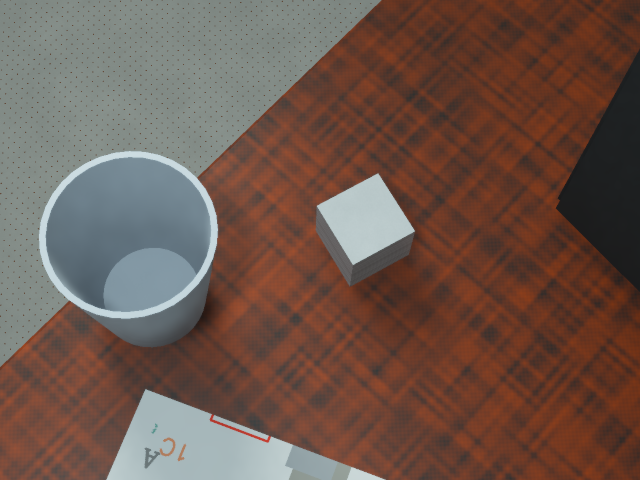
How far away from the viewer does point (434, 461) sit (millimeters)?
613 mm

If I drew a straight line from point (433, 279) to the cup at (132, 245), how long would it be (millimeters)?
161 mm

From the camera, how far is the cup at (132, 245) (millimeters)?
638 mm

